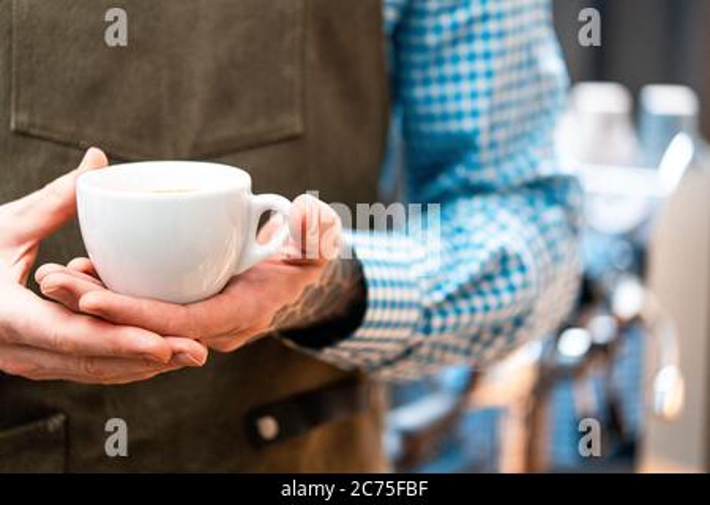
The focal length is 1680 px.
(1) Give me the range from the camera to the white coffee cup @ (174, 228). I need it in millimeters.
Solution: About 930 mm from the camera.
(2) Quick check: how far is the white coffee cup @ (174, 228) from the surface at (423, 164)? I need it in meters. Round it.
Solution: About 0.48 m apart.
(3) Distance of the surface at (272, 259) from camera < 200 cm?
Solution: Yep.
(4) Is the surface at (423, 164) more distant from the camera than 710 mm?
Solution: Yep.
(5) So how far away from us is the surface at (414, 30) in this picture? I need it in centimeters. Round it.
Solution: Somewhere near 134 cm.
